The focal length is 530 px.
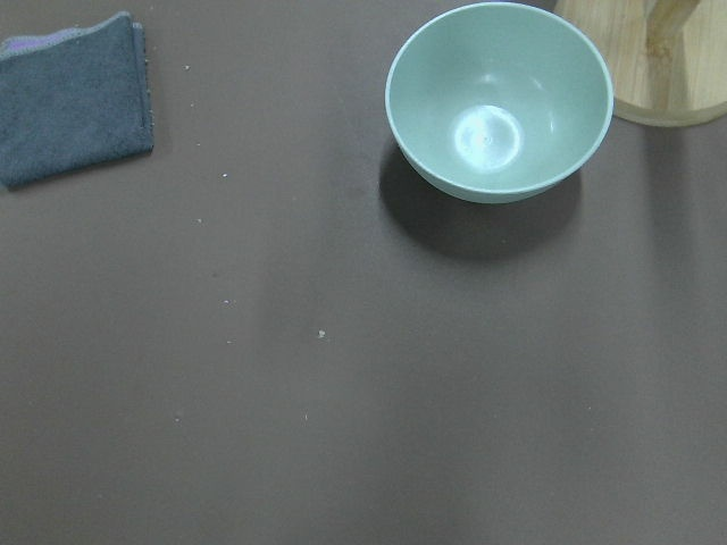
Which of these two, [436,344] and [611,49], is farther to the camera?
[611,49]

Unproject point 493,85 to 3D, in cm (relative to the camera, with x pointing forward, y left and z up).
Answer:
(36.3, -8.9, 12.8)

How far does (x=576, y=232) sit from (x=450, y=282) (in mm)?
89

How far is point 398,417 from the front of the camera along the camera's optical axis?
32.3cm

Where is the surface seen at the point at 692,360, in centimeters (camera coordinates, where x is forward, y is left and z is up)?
(31.6, -19.7, -5.4)

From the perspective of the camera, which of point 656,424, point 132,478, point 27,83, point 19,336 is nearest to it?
point 656,424

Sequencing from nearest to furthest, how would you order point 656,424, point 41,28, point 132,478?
point 656,424, point 132,478, point 41,28

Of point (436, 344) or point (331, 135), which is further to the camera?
point (331, 135)

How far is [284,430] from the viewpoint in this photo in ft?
1.076

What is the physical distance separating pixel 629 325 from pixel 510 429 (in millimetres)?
99

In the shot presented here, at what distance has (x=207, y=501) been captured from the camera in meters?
0.321

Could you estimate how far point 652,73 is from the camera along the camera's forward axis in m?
0.360

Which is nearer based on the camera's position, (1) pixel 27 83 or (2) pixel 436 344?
(2) pixel 436 344

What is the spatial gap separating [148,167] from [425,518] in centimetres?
30.7

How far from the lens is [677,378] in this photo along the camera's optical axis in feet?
1.029

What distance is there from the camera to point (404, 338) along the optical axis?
336 millimetres

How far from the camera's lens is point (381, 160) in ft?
1.221

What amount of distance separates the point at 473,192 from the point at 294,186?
0.439ft

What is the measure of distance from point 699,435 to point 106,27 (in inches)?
19.84

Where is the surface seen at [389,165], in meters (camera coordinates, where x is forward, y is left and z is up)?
(0.371, -0.017, 0.075)

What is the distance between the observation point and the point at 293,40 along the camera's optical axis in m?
0.408

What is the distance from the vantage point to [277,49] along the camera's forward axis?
0.407 meters

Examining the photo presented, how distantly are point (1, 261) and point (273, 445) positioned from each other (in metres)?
0.243
